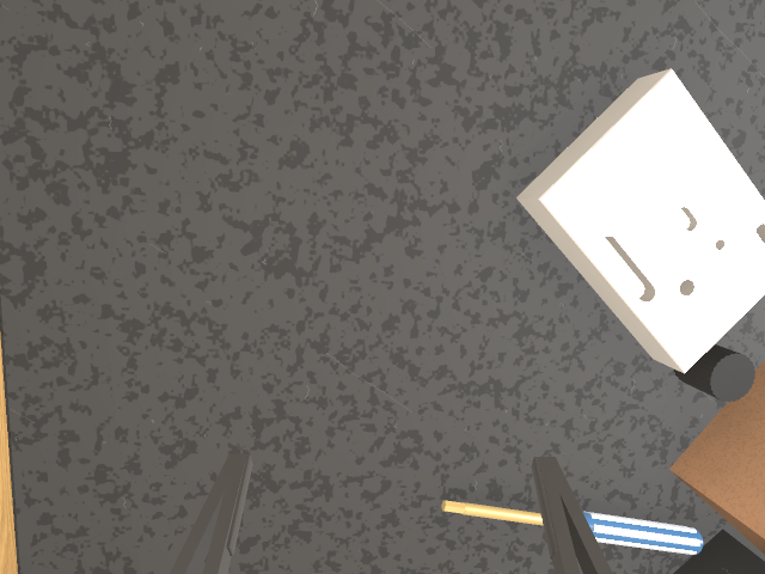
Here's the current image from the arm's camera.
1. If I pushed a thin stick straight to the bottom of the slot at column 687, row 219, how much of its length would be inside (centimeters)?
0.4
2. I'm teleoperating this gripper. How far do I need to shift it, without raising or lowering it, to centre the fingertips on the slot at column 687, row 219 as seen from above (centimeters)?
15.3
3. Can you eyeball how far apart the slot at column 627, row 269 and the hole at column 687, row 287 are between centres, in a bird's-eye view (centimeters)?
3.0
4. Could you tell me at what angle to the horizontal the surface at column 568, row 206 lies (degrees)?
0
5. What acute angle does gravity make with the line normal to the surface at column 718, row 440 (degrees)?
90
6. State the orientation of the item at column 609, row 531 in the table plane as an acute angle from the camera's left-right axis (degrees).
14
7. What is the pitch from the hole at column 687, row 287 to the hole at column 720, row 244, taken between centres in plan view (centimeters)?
2.3
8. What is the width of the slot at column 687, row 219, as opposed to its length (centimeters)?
0.6
